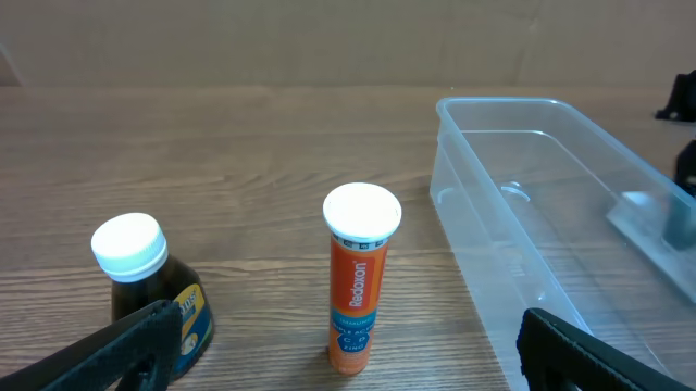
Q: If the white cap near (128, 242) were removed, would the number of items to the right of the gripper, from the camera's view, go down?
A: no
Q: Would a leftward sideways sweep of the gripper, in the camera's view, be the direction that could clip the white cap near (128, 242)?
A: yes
